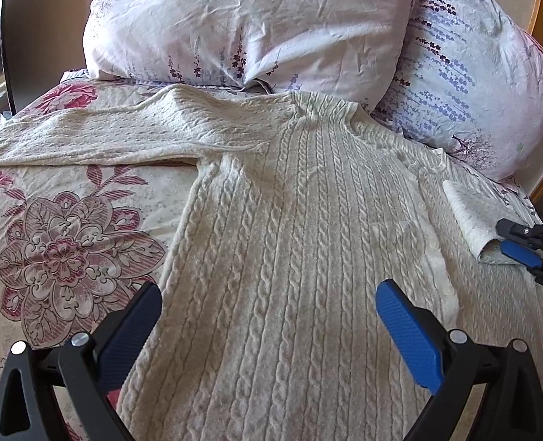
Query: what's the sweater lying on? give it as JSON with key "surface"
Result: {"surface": "floral-patterned fabric"}
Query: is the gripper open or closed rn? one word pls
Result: Open
Query: Which is nearer to us in this shot, point column 104, row 344 or point column 331, row 338? Answer in a sentence.
Result: Of point column 104, row 344 and point column 331, row 338, the one in front from the camera's view is point column 104, row 344.
Query: Verify: the sweater at pixel column 292, row 266 has smaller depth from the camera than point column 341, row 88. (yes/no)
Result: yes
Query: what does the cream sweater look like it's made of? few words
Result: cable-knit yarn
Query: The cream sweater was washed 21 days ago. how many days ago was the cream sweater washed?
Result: The cream sweater was washed 21 days ago.
